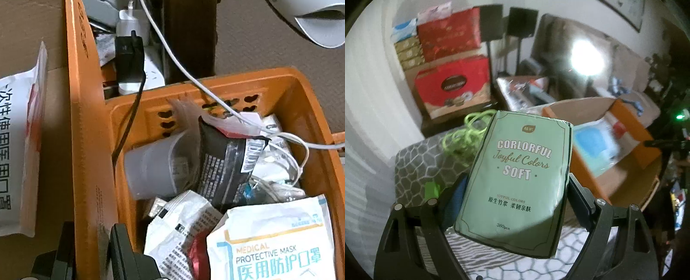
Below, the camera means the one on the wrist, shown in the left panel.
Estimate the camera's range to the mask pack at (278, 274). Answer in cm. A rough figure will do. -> 22 centimeters
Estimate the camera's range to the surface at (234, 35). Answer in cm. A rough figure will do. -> 50 centimeters
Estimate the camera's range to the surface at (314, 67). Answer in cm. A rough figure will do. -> 47 centimeters
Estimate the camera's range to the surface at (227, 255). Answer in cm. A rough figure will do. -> 21 centimeters
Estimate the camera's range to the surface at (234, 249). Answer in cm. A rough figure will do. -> 22 centimeters
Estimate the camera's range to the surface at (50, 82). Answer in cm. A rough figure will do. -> 23 centimeters
